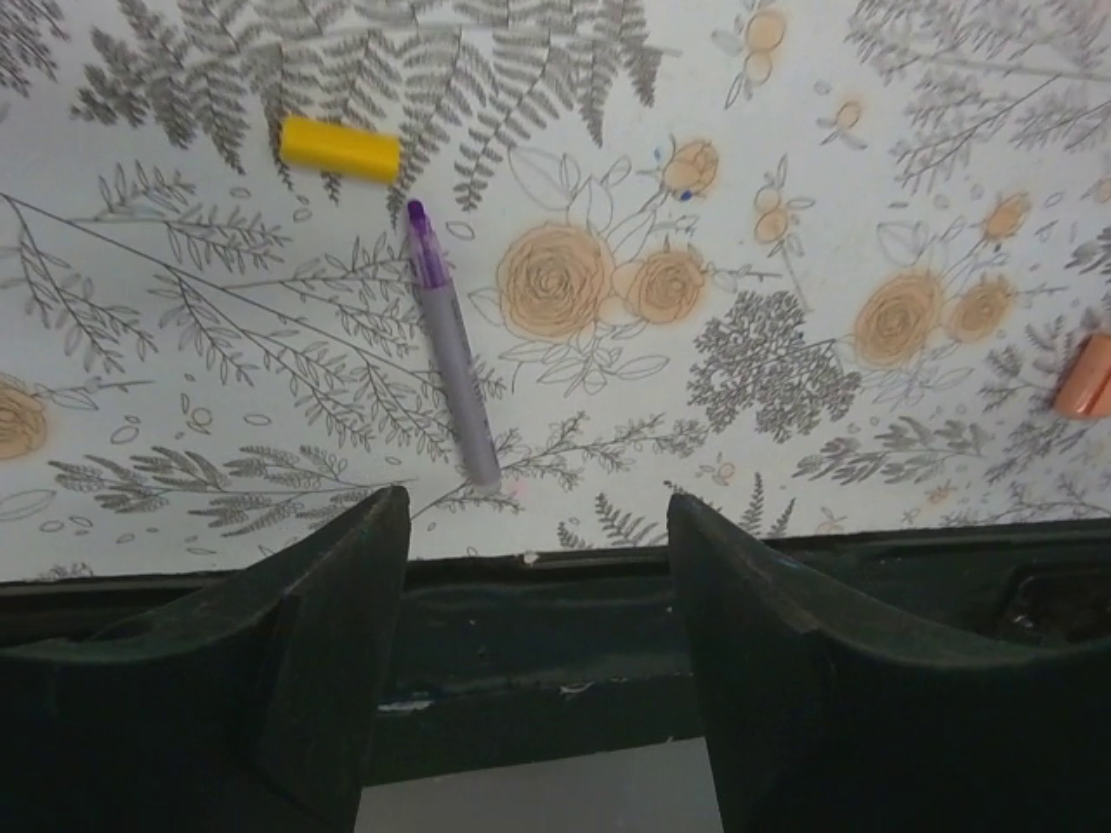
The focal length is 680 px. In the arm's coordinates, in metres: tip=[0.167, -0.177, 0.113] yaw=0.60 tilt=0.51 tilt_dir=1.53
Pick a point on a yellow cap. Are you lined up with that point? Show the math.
Yellow cap: at (334, 148)
Going straight down, the gripper lands at: (455, 363)
Offset right in the picture ≈ -0.030 m
Offset up in the picture ≈ 0.066 m
Picture right, in the arm's axes = (cos(yaw), sin(yaw)) = (cos(0.60), sin(0.60)) = (0.825, 0.565)
Picture up, in the arm's axes = (-sin(yaw), cos(yaw)) = (-0.565, 0.825)
Move = offset right · picture right + offset up · picture up = -0.030 · (0.825, 0.565) + 0.066 · (-0.565, 0.825) = (-0.062, 0.038) m
Goal = tip + move = (0.167, -0.177) + (-0.062, 0.038) = (0.105, -0.139) m
Distance to move = √((-0.062)² + 0.038²) = 0.073 m
Lined up (within 0.02 m)? 0.073 ≥ 0.02, so no
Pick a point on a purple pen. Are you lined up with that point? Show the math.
Purple pen: at (434, 278)
Going straight down, the gripper lands at: (455, 363)
Offset right in the picture ≈ -0.005 m
Offset up in the picture ≈ 0.029 m
Picture right, in the arm's axes = (cos(yaw), sin(yaw)) = (cos(0.60), sin(0.60)) = (0.825, 0.565)
Picture up, in the arm's axes = (-sin(yaw), cos(yaw)) = (-0.565, 0.825)
Move = offset right · picture right + offset up · picture up = -0.005 · (0.825, 0.565) + 0.029 · (-0.565, 0.825) = (-0.021, 0.021) m
Goal = tip + move = (0.167, -0.177) + (-0.021, 0.021) = (0.146, -0.156) m
Distance to move = √((-0.021)² + 0.021²) = 0.030 m
Lined up (within 0.02 m)? 0.030 ≥ 0.02, so no
